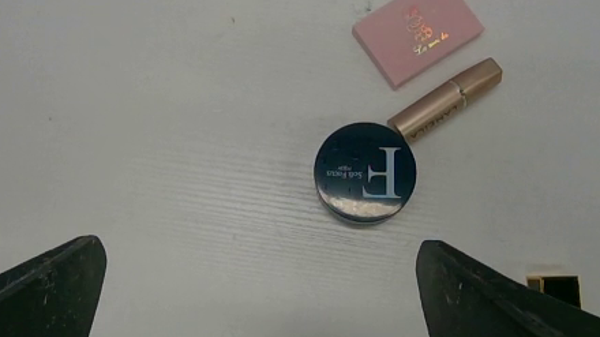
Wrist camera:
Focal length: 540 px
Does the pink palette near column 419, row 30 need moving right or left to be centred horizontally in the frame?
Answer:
left
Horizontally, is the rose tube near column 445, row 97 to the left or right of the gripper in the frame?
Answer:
right
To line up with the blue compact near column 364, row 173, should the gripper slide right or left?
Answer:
right
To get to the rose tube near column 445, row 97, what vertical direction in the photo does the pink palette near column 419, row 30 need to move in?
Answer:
down
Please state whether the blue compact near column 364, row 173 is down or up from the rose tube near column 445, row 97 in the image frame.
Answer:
down
